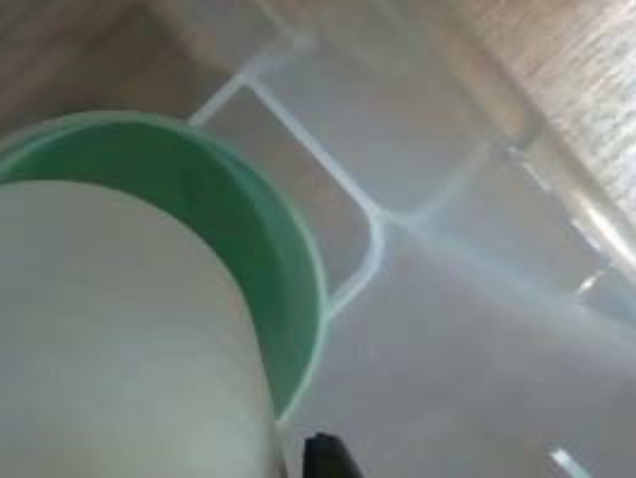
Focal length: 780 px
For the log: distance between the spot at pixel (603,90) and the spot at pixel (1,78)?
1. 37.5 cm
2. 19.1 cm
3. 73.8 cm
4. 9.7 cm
2.
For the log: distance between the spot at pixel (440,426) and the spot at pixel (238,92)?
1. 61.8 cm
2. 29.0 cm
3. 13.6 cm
3.
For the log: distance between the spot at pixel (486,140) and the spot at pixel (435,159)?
1.8 cm
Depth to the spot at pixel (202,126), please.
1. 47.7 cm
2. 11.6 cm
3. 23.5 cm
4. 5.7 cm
3.
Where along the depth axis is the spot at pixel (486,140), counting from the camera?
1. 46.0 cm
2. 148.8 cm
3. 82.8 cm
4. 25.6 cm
4.
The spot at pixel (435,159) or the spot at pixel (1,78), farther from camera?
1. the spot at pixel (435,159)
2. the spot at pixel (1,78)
1.
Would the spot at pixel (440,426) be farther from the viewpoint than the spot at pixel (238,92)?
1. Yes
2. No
1.
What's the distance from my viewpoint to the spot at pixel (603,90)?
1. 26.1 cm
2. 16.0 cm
1.
